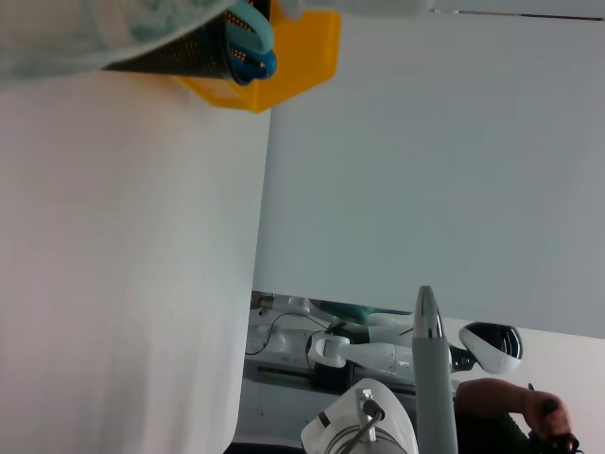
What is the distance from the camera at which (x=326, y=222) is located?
0.793m

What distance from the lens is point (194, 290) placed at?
1.787ft

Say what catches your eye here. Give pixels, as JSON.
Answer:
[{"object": "pen", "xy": [430, 378]}]

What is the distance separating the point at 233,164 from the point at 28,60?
21.73 inches

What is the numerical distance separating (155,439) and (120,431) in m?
0.078

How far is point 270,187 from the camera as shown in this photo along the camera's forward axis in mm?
807

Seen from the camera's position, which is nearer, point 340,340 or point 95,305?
point 95,305

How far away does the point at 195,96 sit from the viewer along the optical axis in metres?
0.492

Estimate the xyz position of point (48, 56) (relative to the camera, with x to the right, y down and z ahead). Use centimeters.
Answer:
(-3.4, -2.4, 8.1)

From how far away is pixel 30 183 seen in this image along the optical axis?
0.285 m

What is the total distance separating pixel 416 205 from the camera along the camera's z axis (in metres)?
0.770

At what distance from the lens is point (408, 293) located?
0.772 meters

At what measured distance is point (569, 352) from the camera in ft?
7.305

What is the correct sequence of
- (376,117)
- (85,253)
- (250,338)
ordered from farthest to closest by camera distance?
(250,338), (376,117), (85,253)

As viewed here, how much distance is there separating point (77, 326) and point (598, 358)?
230.7 cm

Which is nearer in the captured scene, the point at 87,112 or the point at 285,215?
the point at 87,112

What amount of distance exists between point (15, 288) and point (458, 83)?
2.070 ft

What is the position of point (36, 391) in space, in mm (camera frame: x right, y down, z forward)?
(-138, 86, 309)
